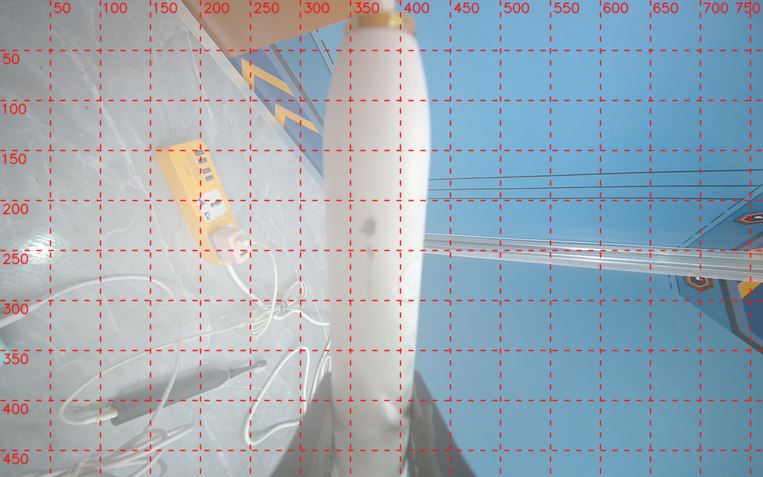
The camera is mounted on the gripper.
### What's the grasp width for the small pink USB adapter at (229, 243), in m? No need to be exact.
0.05 m

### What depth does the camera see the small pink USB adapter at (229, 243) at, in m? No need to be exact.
0.34 m

